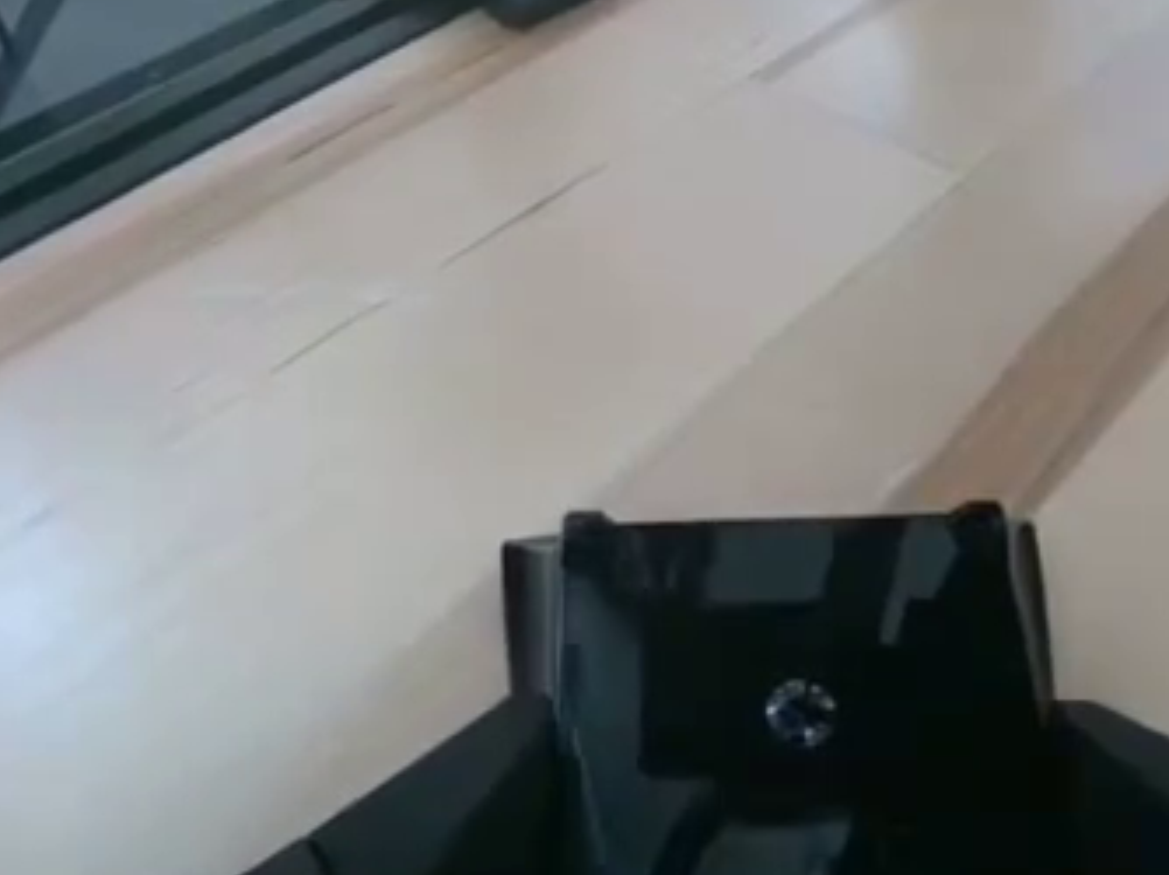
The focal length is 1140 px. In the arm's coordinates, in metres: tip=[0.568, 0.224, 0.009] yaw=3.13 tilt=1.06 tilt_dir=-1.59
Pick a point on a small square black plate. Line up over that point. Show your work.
Small square black plate: pixel (792, 740)
Where the gripper would land: (806, 745)
Gap right in the image ≈ -0.001 m
Gap up in the image ≈ 0.000 m
Image right, in the arm's axes = (cos(yaw), sin(yaw)) = (cos(3.13), sin(3.13)) = (-1.000, 0.012)
Image up, in the arm's axes = (-sin(yaw), cos(yaw)) = (-0.012, -1.000)
Move = gap right * image right + gap up * image up = -0.001 * (-1.000, 0.012) + 0.000 * (-0.012, -1.000) = (0.001, 0.000) m
Goal = tip + move = (0.568, 0.224) + (0.001, 0.000) = (0.569, 0.224) m
Distance to move = sqrt(0.001^2 + 0.000^2) = 0.001 m
Lined up to begin with (within 0.02 m)? 0.001 < 0.02, so yes
